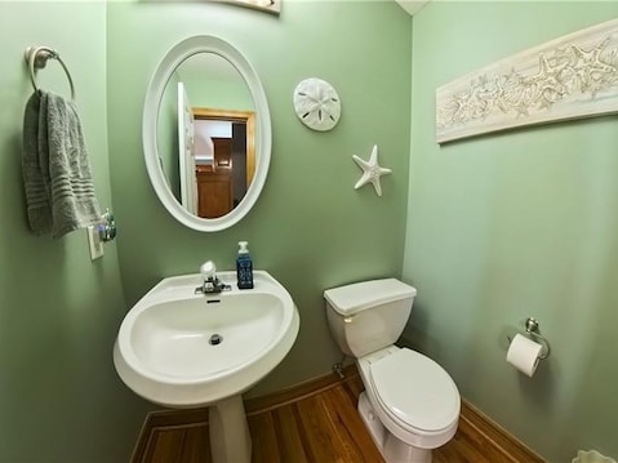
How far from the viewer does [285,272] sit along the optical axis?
4.31 ft

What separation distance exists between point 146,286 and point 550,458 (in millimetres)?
1821

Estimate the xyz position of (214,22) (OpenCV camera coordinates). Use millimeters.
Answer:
(-394, -890, 1119)

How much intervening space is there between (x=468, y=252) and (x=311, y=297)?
829mm

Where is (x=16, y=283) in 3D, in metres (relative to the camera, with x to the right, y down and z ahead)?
(-0.65, 0.12, 0.61)

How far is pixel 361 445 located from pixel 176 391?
0.99 m

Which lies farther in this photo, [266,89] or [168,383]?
[266,89]

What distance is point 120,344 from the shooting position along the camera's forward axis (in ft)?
2.41

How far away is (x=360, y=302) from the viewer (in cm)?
124

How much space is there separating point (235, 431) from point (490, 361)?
1157 millimetres

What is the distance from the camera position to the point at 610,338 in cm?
83

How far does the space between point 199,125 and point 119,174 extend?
14.7 inches

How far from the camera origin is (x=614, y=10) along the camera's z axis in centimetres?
77

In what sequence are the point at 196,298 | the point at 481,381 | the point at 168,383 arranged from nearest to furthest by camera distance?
the point at 168,383 → the point at 196,298 → the point at 481,381

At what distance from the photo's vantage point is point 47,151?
63 cm

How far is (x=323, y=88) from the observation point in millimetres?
1257

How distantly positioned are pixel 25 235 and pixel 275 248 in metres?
0.82

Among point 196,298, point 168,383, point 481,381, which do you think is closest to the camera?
point 168,383

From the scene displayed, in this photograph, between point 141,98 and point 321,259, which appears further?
point 321,259

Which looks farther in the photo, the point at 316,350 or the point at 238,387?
the point at 316,350

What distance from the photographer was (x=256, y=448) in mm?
1177

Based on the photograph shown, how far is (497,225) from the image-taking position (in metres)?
1.11

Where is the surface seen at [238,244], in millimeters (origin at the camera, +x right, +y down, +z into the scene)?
(-324, 61, 1219)
